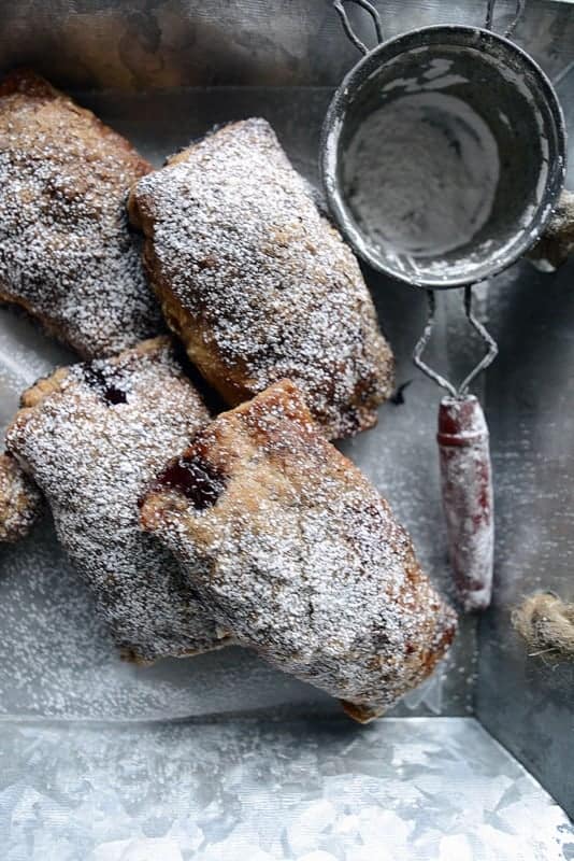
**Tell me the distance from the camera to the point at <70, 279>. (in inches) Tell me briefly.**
17.6 inches.

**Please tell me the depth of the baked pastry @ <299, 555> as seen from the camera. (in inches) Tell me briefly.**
About 17.1 inches from the camera.

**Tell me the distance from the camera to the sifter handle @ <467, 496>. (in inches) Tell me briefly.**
Close to 18.5 inches.

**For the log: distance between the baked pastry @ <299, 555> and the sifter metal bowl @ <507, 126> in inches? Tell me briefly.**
Around 6.4 inches, point to point.

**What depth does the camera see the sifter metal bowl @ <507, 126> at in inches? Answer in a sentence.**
Its depth is about 18.6 inches.

